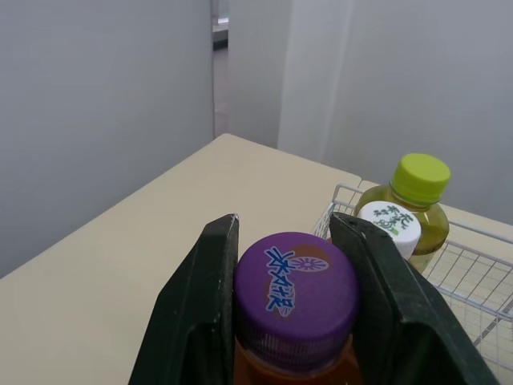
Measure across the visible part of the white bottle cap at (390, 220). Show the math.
True size ≈ 2.9 cm
Edge pixels: (370, 202), (416, 243)
Size in pixels = √((416 − 370)² + (243 − 202)²) = 62 px
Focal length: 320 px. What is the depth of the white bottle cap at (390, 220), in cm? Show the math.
Distance = focal length × true size ÷ size in pixels = 320 × 2.9 ÷ 62 = 15.0 cm
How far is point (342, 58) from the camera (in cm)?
106.0
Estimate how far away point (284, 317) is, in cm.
6.7
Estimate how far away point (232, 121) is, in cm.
100.0
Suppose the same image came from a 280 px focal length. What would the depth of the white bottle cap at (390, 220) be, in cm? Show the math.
Distance = focal length × true size ÷ size in pixels = 280 × 2.9 ÷ 62 = 13.1 cm
